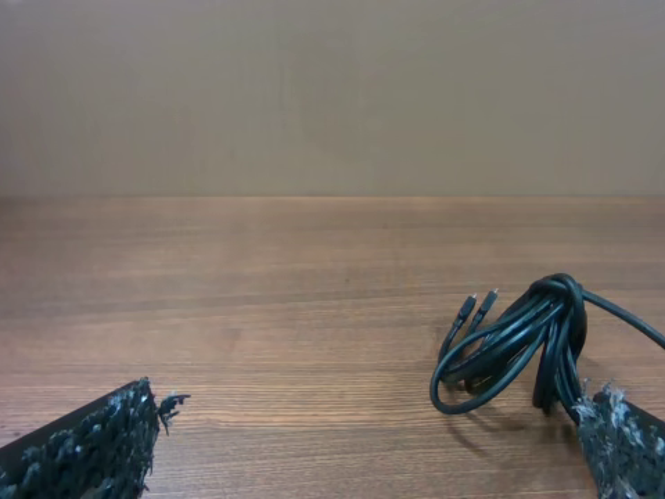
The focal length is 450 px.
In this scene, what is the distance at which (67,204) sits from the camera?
621mm

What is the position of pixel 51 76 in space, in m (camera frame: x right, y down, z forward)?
(-0.336, -0.208, 0.574)

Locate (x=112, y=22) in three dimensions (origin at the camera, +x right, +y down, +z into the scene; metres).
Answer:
(-0.250, -0.260, 0.540)

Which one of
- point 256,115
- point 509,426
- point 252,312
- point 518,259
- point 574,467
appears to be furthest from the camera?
point 256,115

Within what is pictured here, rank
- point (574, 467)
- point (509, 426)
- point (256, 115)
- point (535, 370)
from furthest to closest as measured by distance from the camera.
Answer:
point (256, 115), point (535, 370), point (509, 426), point (574, 467)

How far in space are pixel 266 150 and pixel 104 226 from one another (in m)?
0.215

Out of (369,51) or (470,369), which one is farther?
(369,51)

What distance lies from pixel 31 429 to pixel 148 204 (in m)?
0.358

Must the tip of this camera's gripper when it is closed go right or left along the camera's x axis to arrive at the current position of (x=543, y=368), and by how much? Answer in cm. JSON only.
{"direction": "right", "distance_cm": 12.2}

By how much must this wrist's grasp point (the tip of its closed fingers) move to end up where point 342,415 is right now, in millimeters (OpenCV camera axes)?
(-1, 78, 208)

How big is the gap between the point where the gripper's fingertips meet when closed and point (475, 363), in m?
0.194

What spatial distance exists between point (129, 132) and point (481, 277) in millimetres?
475

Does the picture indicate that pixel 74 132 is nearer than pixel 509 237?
No

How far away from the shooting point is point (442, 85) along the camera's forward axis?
0.550 meters

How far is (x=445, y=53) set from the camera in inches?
20.92

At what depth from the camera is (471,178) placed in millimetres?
607

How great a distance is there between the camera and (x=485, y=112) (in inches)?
22.12

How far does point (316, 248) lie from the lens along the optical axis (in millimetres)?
500

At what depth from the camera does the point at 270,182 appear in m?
0.627

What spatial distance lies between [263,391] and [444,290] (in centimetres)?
19.3

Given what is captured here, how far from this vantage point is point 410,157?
59.8 centimetres

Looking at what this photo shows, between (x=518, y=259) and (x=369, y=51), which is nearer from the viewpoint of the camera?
(x=518, y=259)

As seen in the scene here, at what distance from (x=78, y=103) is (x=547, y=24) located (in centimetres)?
58.0

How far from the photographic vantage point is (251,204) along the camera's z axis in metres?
0.604

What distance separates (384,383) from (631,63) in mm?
505

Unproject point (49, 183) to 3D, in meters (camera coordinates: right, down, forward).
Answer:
(-0.380, -0.089, 0.643)

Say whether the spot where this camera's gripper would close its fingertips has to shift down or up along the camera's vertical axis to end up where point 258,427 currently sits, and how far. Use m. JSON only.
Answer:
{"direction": "down", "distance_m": 0.082}
